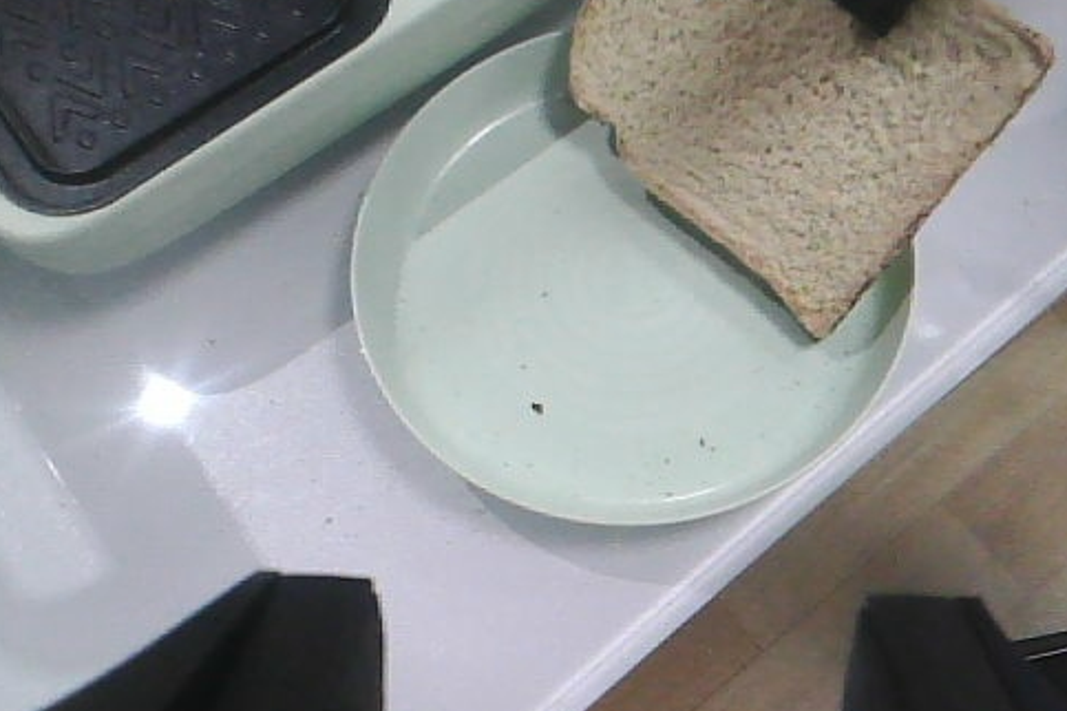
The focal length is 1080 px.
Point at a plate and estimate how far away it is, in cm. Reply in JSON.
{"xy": [571, 349], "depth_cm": 36.1}
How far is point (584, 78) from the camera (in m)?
0.367
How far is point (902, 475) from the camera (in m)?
1.150
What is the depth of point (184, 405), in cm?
36.5
